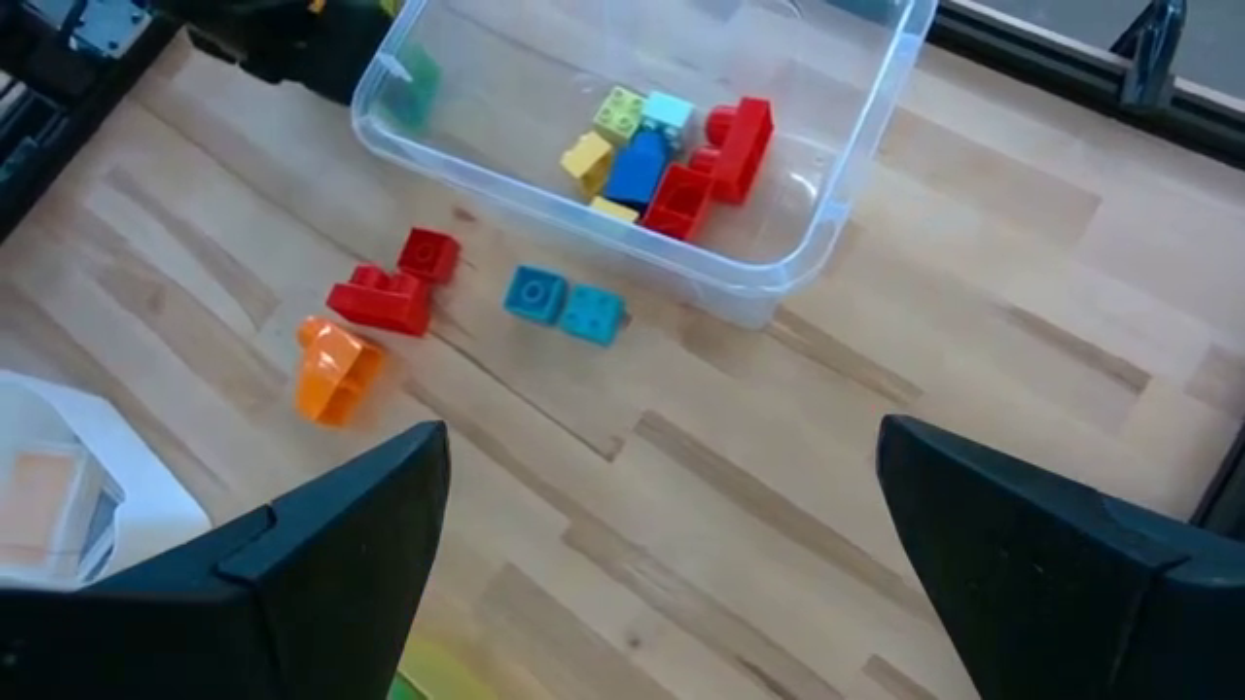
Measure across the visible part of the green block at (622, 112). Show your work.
Physical span: about 3.6 cm
Edges: (606, 139), (633, 94)
Apparent span = sqrt((633 - 606)^2 + (139 - 94)^2) = 52 px
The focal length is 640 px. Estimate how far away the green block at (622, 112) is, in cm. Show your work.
Depth = focal length * physical span / apparent span = 640 * 3.6 / 52 = 44.3 cm
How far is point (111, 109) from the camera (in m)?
0.57
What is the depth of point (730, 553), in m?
0.38
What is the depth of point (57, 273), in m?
0.54
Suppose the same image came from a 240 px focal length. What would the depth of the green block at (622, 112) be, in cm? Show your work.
Depth = focal length * physical span / apparent span = 240 * 3.6 / 52 = 16.6 cm
